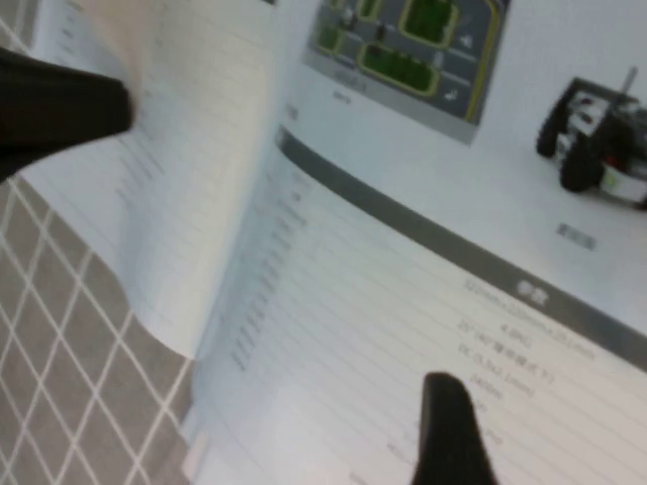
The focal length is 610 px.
distance from camera to the point at (563, 317):
14.9cm
the point at (45, 310) z distance from camera:
37.9cm
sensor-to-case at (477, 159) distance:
Not in frame
the spec table at (485, 274) z-depth:
16.0cm
